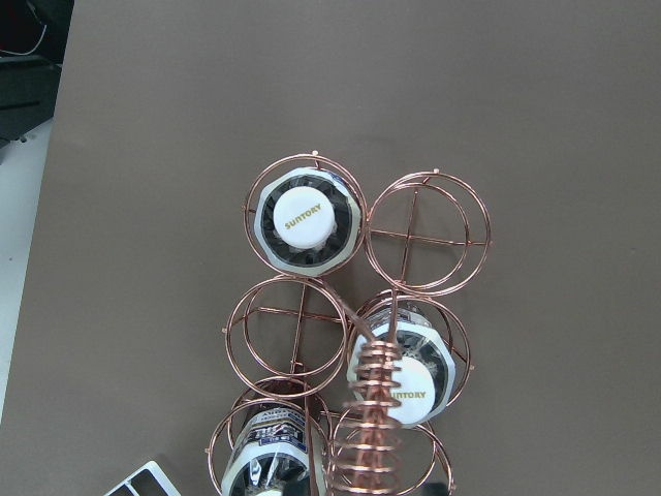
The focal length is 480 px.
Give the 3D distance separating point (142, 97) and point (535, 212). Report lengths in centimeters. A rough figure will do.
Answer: 38
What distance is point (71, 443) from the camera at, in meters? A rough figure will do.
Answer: 0.46
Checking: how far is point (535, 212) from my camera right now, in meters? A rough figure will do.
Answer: 0.44
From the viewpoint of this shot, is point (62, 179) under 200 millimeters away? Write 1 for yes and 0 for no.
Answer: 0
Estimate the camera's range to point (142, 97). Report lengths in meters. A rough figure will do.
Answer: 0.45
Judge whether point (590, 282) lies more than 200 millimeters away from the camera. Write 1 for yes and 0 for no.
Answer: 1
